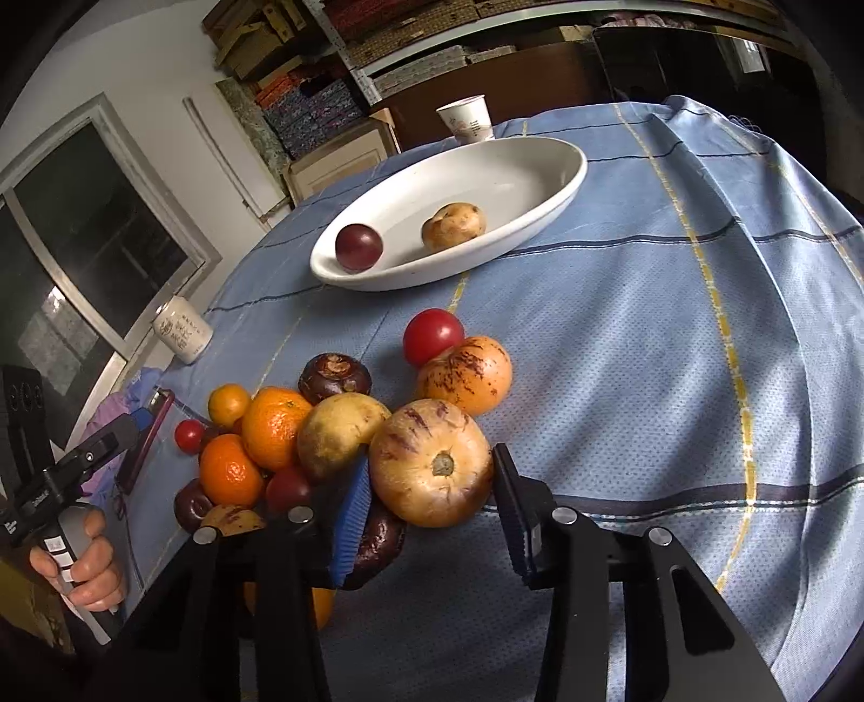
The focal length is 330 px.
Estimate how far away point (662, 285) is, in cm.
14.5
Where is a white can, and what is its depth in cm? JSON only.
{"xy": [178, 325], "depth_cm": 33.8}
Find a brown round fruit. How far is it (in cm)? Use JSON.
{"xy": [430, 457], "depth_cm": 10.8}
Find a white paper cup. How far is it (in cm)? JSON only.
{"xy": [466, 117], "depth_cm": 36.8}
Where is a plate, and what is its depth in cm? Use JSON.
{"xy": [523, 181], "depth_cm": 27.1}
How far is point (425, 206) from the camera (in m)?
0.321
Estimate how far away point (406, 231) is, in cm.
30.1
